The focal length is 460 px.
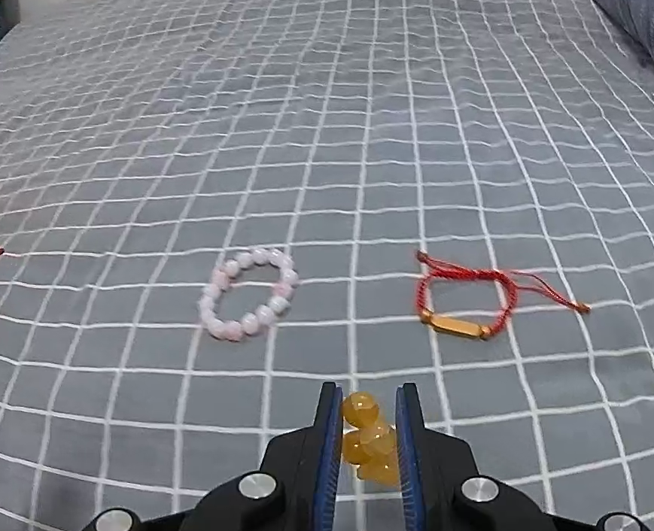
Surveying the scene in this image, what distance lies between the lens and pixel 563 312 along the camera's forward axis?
0.905 ft

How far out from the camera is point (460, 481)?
0.076m

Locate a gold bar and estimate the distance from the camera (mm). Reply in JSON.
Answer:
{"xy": [457, 327], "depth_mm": 274}

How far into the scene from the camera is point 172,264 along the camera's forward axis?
1.131ft

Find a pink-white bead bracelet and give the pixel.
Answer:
(250, 294)

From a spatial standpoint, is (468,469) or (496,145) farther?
(496,145)

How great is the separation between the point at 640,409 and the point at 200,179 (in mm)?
407

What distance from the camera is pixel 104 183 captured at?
1.447 feet

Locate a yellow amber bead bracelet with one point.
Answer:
(366, 443)

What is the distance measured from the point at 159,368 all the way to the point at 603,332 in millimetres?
288

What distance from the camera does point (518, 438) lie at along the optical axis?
22.3 centimetres

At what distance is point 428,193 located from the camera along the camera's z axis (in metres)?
0.382

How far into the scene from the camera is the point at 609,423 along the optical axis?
22.0 cm

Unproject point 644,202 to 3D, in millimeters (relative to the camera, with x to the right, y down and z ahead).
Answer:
(291, -62, 353)

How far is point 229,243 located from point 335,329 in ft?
0.393

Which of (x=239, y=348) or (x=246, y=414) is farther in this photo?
(x=239, y=348)

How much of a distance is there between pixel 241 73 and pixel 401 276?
0.436 m

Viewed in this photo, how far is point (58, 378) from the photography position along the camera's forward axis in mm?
275

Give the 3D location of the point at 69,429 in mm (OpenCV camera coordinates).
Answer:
(-166, 100, 248)

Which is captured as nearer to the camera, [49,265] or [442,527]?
[442,527]
